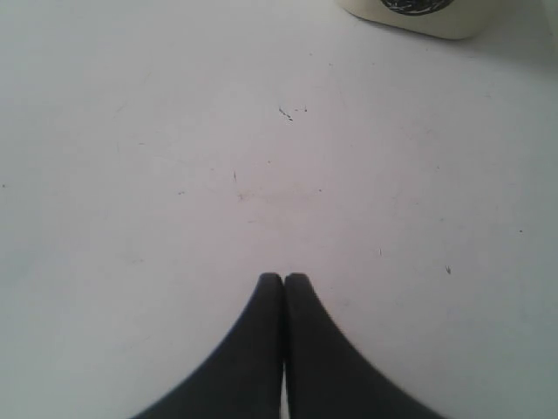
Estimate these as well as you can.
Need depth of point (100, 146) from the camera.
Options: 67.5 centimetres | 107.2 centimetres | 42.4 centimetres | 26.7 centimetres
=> 26.7 centimetres
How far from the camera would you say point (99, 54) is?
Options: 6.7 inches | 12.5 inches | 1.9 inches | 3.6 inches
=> 12.5 inches
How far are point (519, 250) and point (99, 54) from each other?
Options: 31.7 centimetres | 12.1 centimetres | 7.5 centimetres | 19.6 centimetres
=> 31.7 centimetres
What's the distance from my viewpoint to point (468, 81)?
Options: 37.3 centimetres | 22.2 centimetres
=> 37.3 centimetres
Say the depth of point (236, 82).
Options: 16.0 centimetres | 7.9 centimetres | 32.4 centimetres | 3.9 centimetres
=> 32.4 centimetres
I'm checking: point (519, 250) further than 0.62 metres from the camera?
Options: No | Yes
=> No
